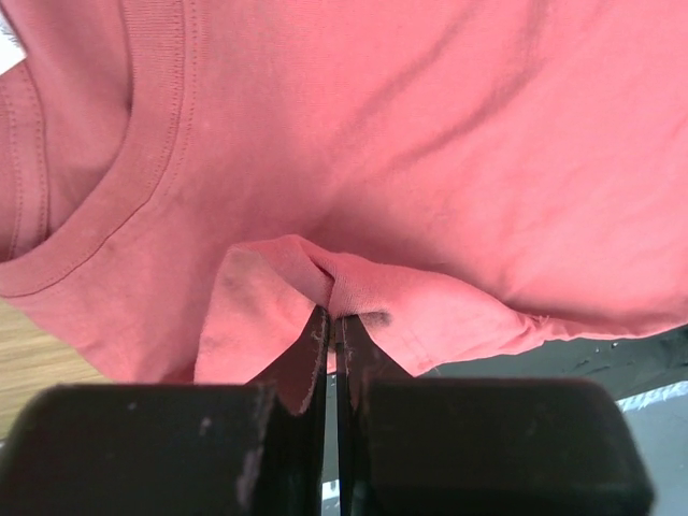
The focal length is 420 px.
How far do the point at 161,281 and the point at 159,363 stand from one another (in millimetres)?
51

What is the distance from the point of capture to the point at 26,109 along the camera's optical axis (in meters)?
0.15

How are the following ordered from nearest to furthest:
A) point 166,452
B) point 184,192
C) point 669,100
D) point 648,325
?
1. point 166,452
2. point 184,192
3. point 669,100
4. point 648,325

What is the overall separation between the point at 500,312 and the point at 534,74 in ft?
0.43

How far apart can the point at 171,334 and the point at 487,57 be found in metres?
0.20

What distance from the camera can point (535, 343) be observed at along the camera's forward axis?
0.29m

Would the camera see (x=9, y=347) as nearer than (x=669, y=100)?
Yes

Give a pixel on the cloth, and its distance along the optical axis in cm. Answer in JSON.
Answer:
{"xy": [430, 161], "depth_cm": 20.8}

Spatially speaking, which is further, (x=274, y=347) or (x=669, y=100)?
(x=669, y=100)

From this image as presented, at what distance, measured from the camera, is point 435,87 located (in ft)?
0.62

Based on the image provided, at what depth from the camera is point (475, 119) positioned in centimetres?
20.4

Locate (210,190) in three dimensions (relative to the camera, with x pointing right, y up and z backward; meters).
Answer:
(-0.059, 0.030, -0.183)

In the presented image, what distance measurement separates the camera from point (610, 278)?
0.29 metres

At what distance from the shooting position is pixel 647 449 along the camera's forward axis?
0.44 metres

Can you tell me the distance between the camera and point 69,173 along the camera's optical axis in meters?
0.16

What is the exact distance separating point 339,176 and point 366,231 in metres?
0.03

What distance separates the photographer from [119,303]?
0.20 meters

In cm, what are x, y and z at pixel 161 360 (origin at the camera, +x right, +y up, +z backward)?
(-9.6, -5.2, -21.9)
